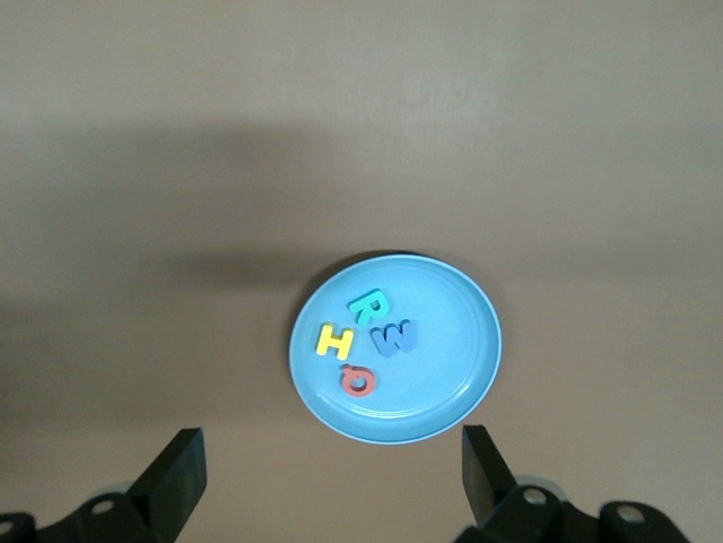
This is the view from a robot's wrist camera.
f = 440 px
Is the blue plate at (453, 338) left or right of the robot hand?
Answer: right
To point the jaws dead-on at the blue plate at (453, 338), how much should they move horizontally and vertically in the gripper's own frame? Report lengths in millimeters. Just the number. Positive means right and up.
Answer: [99, -33]
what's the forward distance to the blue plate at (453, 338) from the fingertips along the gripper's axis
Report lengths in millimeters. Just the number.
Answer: 254
